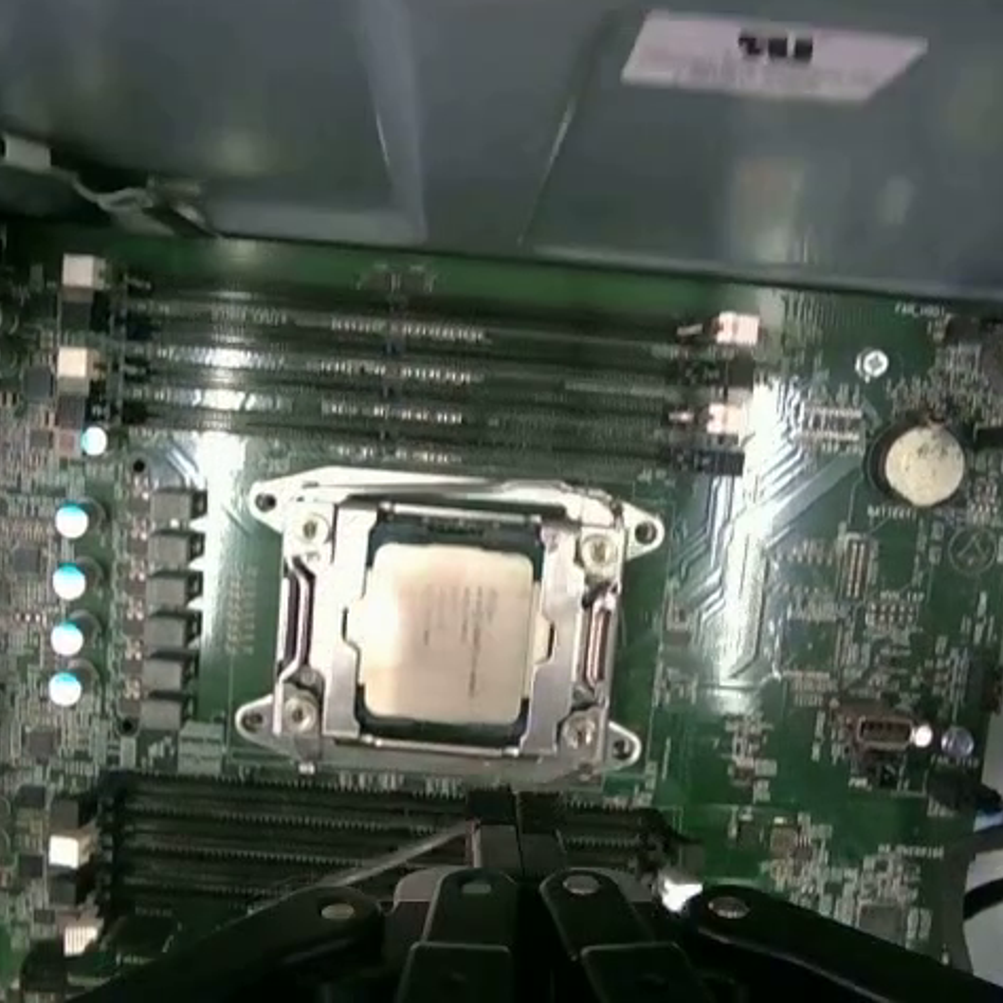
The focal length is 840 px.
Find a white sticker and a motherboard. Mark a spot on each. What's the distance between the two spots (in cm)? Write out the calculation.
White sticker: at (684, 51), depth ~ 9.4 cm
Motherboard: at (280, 546), depth ~ 21.1 cm
Difference across the image ~ 9.4 cm
Depth difference = 21.1 - 9.4 = 11.7 cm
Straight-line distance = sqrt(difference across the image**2 + depth difference**2) = sqrt(9.4**2 + 11.7**2) = 15.0 cm
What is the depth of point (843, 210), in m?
0.15
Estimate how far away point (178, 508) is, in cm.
20.4
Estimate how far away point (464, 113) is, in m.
0.12
